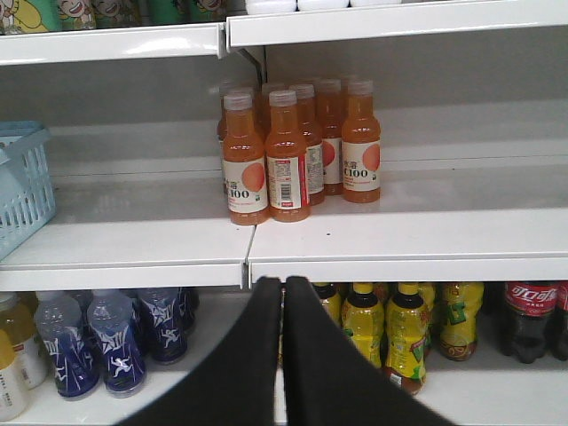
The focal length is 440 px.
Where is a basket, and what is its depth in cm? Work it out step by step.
Position in the image: (27, 191)
Edge pixels: (27, 122), (27, 237)
Size in pixels = 237 - 122 = 115 px
Actual size ~ 19.2 cm
Distance from the camera = focal length * actual size / size in pixels = 440 * 19.2 / 115 = 73.5 cm
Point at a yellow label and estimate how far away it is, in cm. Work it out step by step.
Position in the image: (406, 324)
Edge pixels: (389, 339), (424, 339)
Size in pixels = 424 - 389 = 35 px
Actual size ~ 5.4 cm
Distance from the camera = focal length * actual size / size in pixels = 440 * 5.4 / 35 = 67.9 cm
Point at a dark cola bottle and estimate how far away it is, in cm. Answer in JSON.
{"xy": [529, 303], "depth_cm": 71.8}
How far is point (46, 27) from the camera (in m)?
0.526
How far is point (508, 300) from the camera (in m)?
0.746
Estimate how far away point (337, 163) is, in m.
0.748
